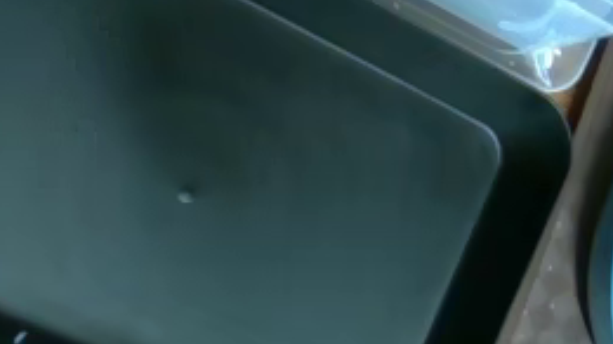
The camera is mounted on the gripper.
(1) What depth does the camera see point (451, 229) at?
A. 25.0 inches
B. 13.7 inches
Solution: B.
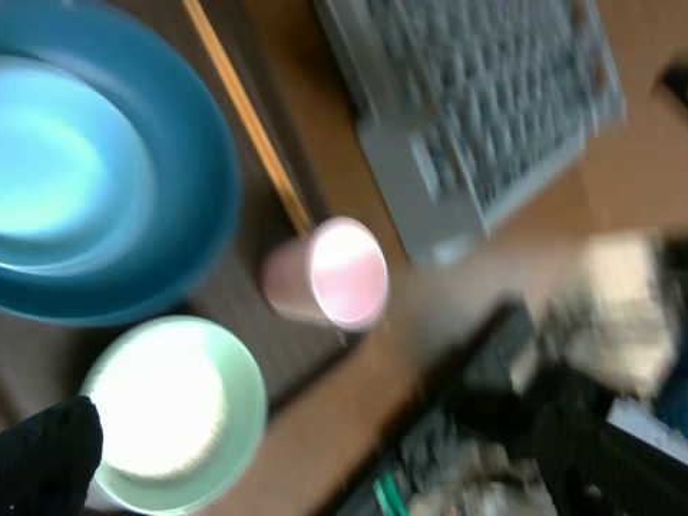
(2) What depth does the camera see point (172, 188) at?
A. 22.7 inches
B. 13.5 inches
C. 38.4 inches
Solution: B.
